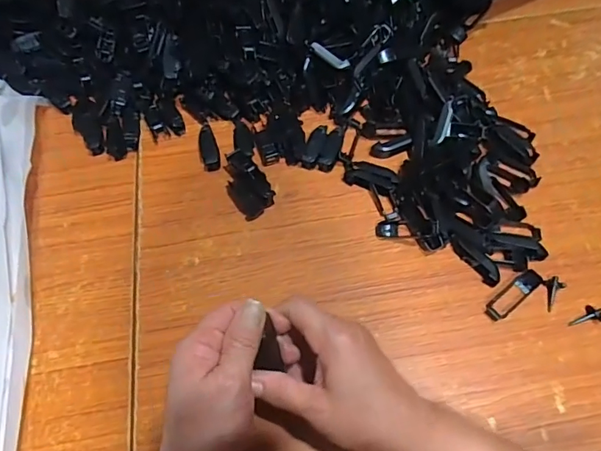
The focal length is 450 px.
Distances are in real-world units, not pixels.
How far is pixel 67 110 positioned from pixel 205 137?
6.79 inches

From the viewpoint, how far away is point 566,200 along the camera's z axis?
439mm

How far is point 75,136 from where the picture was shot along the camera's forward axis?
19.51 inches

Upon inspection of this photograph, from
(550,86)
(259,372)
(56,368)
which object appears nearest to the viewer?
(259,372)

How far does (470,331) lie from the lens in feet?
1.264

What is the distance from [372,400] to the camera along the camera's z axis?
0.933 ft

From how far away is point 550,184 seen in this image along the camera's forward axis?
1.461 feet

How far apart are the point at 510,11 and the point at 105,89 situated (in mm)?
491

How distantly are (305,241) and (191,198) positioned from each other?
0.125 m

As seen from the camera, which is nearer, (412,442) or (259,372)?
(412,442)

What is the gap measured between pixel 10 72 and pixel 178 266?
1.017 ft

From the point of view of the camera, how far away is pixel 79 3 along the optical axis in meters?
0.509

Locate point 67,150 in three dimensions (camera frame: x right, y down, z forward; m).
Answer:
(-0.251, -0.080, 0.488)

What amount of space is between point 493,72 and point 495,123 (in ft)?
0.280

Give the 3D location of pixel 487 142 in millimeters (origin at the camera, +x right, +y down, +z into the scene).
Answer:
(191, -85, 461)

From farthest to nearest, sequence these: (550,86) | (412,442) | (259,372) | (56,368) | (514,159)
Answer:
(550,86) → (514,159) → (56,368) → (259,372) → (412,442)

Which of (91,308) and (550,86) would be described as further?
(550,86)

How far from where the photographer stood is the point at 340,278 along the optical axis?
41.5 centimetres

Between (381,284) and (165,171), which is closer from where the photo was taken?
(381,284)

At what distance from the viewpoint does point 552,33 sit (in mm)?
544

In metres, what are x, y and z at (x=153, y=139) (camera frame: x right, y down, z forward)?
(-0.159, -0.093, 0.490)

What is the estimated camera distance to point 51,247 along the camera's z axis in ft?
1.427

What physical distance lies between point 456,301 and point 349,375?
0.154m
